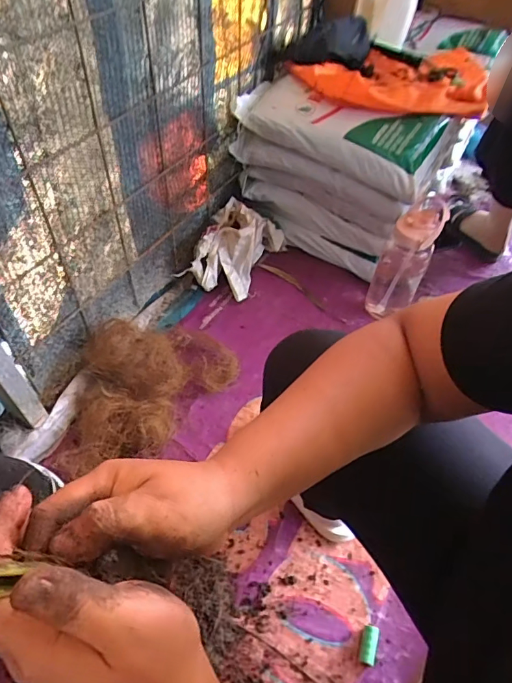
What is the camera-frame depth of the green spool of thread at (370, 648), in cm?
70.0
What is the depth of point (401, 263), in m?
1.016
